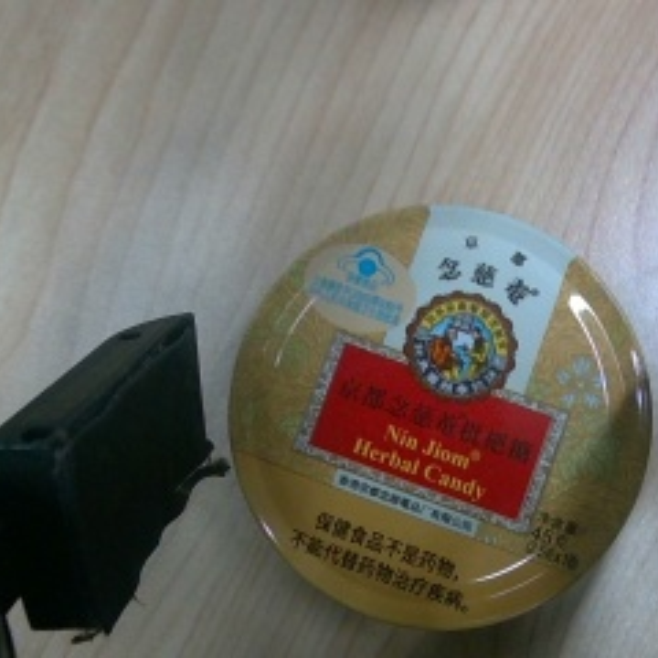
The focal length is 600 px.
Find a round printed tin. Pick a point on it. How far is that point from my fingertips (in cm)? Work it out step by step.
Where the fingertips would meet: pixel (442, 368), depth ≈ 11.4 cm
Round printed tin: pixel (442, 390), depth ≈ 9.8 cm
Forward = object depth - fingertip depth = 9.8 - 11.4 = -1.6 cm
Right of the fingertips ≈ -0.1 cm
Down from the fingertips ≈ 0.3 cm
Straight-line distance = √(forward² + right² + down²) = √((-1.6)² + (-0.1)² + 0.3²) = 1.6 cm
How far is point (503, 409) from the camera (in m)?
0.098
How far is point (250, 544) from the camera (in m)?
0.121
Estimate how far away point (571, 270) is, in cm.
9.9
